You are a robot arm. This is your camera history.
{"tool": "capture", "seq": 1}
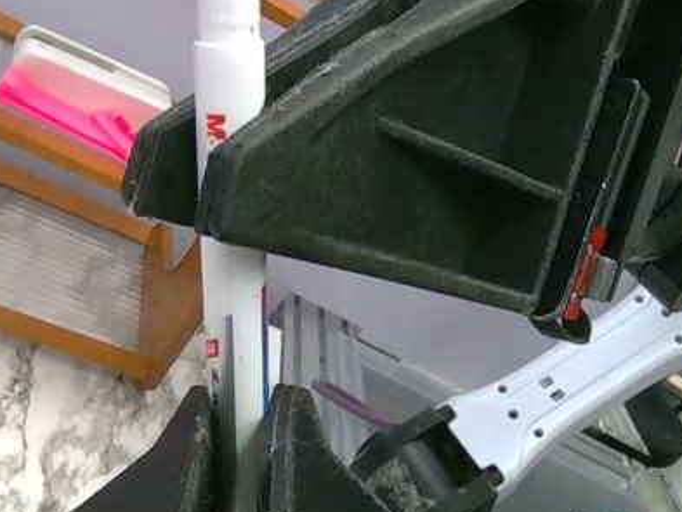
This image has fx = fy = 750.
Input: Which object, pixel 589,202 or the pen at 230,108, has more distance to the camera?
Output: Pixel 589,202
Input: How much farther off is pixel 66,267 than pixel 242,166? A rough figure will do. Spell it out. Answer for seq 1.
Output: Forty-nine centimetres
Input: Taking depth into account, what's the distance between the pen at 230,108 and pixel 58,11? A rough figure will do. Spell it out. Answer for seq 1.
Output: Fifty-seven centimetres
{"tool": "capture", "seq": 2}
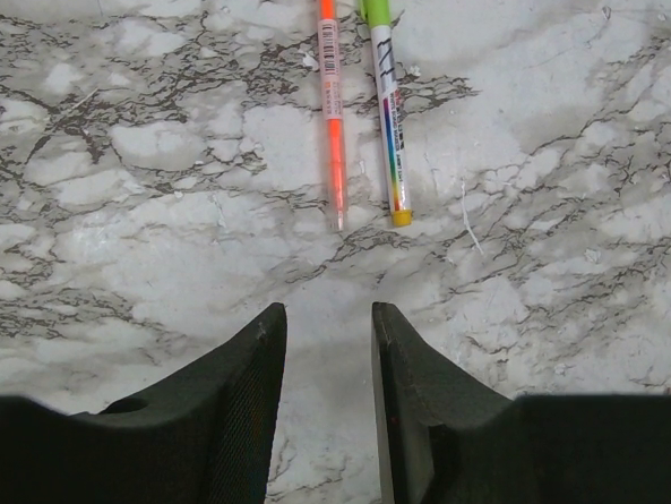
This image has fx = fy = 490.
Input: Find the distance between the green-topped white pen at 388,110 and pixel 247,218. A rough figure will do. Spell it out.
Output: Nine centimetres
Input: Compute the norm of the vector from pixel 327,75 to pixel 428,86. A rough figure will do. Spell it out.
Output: Six centimetres
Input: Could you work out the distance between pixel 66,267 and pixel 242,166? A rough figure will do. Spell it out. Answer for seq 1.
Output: Fifty-three centimetres
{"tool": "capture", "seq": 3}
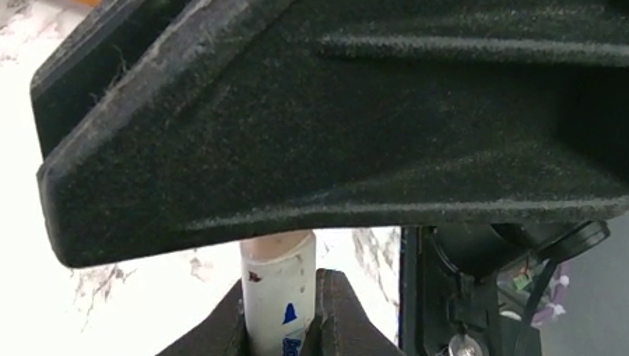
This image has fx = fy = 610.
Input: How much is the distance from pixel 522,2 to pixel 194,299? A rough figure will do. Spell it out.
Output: Thirty-one centimetres
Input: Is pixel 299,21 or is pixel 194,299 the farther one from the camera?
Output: Pixel 194,299
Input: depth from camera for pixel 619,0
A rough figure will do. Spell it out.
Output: Eight centimetres
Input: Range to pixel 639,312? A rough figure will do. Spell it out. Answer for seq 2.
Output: Twenty-nine centimetres
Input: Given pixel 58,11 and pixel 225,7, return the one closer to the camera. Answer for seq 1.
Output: Pixel 225,7
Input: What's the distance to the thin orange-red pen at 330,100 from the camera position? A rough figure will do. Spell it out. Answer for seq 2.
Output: Twenty-four centimetres
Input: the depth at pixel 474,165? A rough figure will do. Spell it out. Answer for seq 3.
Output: Nine centimetres
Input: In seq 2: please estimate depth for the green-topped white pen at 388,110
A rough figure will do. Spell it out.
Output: Twenty-four centimetres
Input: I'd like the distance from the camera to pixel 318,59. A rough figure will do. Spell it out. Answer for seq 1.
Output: Thirteen centimetres
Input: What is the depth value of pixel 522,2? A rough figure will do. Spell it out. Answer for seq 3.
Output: Eight centimetres
